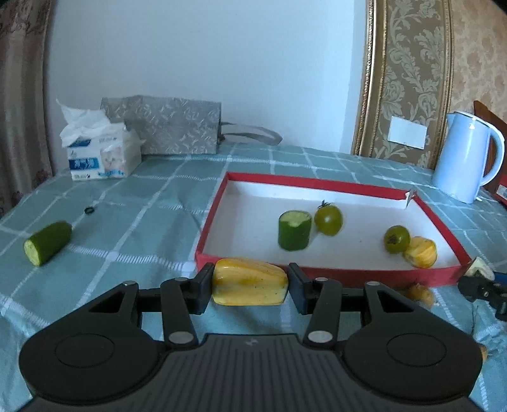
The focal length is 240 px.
At the same distance, could all of the cucumber stub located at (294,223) be captured in a frame sized to just contain the tissue box located at (113,155)?
[a] no
[b] yes
b
Could a hand that only just wraps around the tissue box located at (113,155) manage to wrap around the cucumber stub?
[a] yes
[b] no
a
